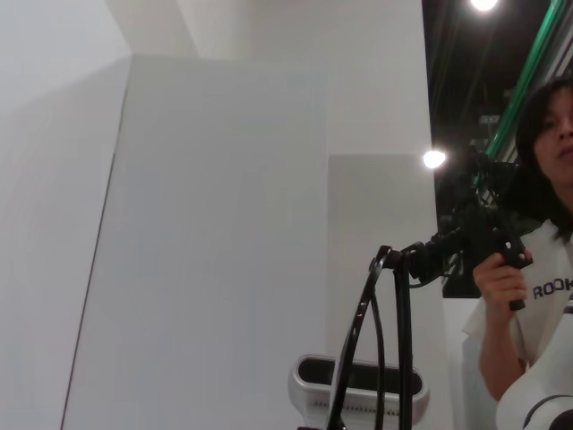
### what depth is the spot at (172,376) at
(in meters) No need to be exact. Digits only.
0.82

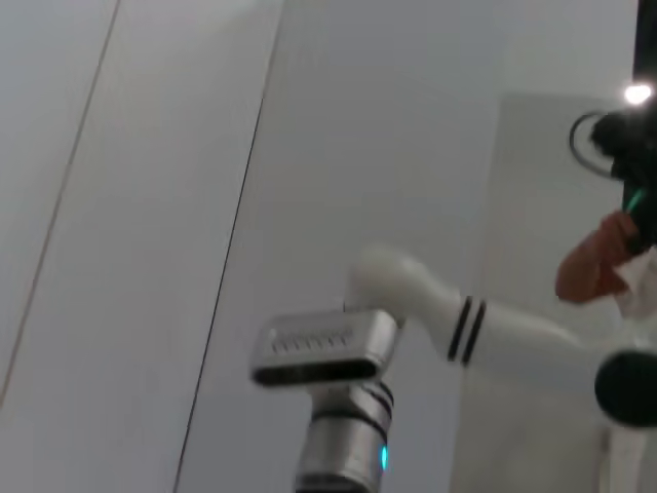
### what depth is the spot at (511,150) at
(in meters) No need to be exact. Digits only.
1.86

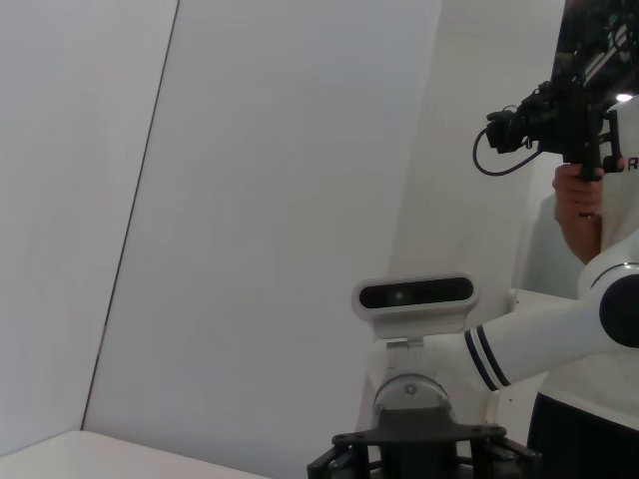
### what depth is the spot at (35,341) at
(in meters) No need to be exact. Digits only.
0.73

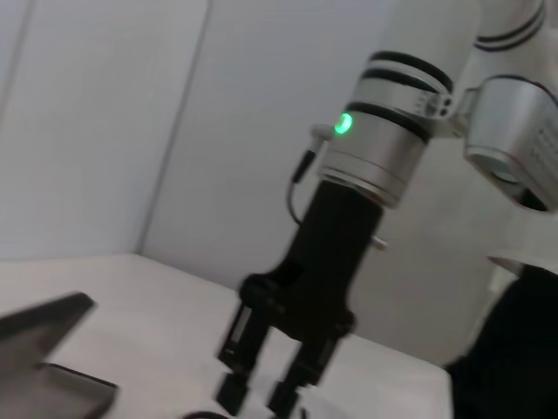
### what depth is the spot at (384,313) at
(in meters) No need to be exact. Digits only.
0.89

